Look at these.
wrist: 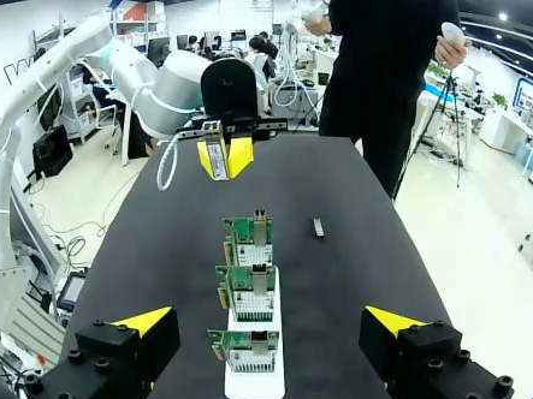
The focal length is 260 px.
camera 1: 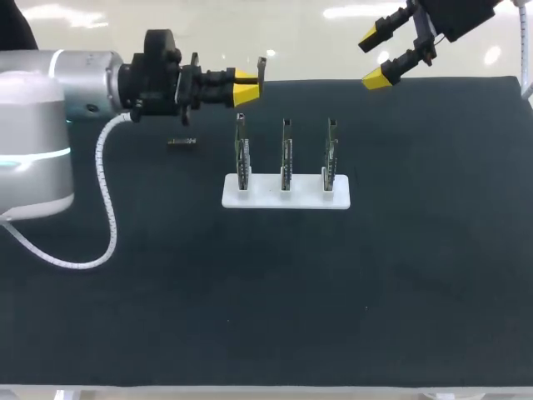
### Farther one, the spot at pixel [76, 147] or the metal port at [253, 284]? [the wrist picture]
the spot at pixel [76, 147]

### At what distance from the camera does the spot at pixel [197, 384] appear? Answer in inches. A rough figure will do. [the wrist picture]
11 in

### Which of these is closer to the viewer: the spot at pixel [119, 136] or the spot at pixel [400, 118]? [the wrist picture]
the spot at pixel [400, 118]

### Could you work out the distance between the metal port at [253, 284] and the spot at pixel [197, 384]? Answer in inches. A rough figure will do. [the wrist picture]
7 in

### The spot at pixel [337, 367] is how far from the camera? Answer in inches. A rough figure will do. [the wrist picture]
11 in

